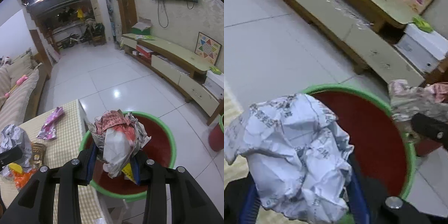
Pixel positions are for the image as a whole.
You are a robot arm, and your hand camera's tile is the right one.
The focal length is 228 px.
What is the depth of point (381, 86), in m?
1.300
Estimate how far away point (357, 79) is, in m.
1.253
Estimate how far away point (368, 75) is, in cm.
131.6
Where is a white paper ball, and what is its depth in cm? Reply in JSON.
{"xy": [296, 159], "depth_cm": 9.8}
